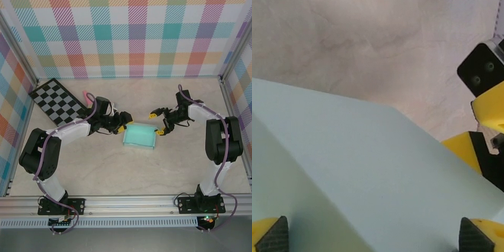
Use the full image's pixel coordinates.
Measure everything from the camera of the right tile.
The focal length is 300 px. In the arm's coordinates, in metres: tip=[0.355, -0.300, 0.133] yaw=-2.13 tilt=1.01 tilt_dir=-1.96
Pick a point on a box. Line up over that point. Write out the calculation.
Box: pixel (361, 181)
Spot straight below the gripper: (374, 234)
Offset right in the picture ≈ 0.012 m (measured parallel to the ground, though from here the point appears left of the landing spot)
Offset up in the picture ≈ 0.010 m
Picture right, in the arm's axes = (cos(yaw), sin(yaw)) = (cos(-2.13), sin(-2.13)) = (-0.531, -0.848)
Picture up, in the arm's axes = (-sin(yaw), cos(yaw)) = (0.848, -0.531)
Move = offset right × picture right + offset up × picture up = 0.012 × (-0.531, -0.848) + 0.010 × (0.848, -0.531) = (0.002, -0.015) m
Goal = tip + move = (0.355, -0.300) + (0.002, -0.015) = (0.357, -0.315) m
Distance to move = √(0.002² + (-0.015)²) = 0.015 m
Lined up before moving (within 0.02 m)? 0.015 < 0.02, so yes
